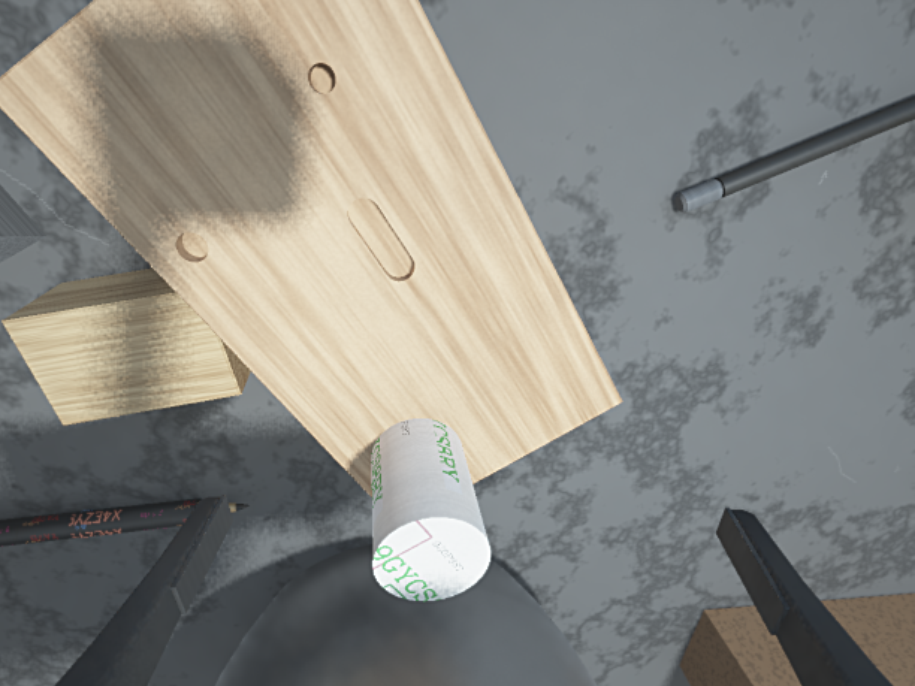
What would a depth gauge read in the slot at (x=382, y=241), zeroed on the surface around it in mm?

3

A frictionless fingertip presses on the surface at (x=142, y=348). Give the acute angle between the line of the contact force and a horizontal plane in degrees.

90

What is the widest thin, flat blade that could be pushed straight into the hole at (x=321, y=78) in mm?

5

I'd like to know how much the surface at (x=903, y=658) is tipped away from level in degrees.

90

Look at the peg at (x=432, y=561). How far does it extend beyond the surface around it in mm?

36

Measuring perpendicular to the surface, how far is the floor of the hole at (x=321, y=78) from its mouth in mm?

6

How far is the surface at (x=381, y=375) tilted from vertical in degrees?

90

